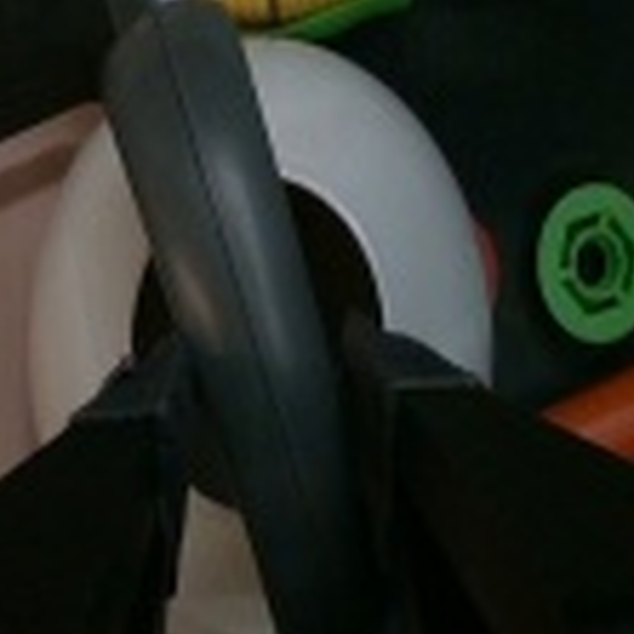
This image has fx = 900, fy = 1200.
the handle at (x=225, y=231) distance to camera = 121 mm
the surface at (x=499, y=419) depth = 109 mm
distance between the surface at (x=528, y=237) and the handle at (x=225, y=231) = 159 mm
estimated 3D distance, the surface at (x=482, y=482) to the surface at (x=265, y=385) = 36 mm
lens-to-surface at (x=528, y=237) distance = 262 mm
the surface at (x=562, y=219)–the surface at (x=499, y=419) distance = 154 mm
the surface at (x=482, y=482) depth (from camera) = 97 mm
